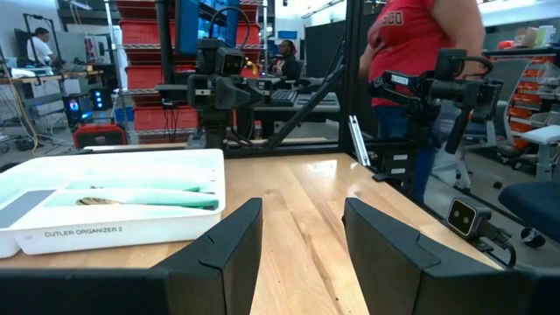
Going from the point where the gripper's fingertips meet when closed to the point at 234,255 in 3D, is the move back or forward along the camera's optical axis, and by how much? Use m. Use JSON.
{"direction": "back", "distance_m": 0.045}

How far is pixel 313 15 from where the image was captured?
169.38 inches

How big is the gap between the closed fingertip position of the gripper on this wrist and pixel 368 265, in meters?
0.029

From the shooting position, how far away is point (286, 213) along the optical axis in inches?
18.01

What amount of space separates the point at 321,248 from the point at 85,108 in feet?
14.120

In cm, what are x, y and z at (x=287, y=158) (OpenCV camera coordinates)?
(1.3, -0.5, 70.9)

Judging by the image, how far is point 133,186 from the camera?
0.518 meters

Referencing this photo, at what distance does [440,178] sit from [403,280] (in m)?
2.882

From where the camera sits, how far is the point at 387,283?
0.078 metres

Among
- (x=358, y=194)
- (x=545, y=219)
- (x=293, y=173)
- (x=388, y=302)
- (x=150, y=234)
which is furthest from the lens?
(x=545, y=219)

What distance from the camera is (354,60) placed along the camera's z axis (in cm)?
77.0

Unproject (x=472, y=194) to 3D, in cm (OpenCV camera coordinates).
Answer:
(152.3, 27.2, 224.2)

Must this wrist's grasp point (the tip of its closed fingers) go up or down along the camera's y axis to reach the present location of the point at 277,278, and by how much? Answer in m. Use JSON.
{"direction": "down", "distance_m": 0.116}

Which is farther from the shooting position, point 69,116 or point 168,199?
point 69,116

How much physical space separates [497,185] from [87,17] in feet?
17.167

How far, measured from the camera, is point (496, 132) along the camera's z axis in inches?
101.36

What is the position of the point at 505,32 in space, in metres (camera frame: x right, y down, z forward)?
(2.874, -1.647, 3.607)

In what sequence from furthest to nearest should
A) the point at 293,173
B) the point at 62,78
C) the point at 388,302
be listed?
the point at 62,78 → the point at 293,173 → the point at 388,302

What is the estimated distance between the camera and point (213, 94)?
0.542 meters

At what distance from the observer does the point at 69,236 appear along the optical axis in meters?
0.369

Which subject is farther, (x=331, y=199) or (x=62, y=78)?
(x=62, y=78)

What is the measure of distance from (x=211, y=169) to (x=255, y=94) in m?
0.182

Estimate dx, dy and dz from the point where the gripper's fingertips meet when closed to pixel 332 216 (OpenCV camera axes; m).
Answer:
(0.069, 0.070, 0.341)

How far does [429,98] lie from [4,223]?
3.213 ft

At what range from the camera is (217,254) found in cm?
6.3

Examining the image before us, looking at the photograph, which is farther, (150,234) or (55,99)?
(55,99)

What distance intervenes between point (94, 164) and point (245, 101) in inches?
12.76
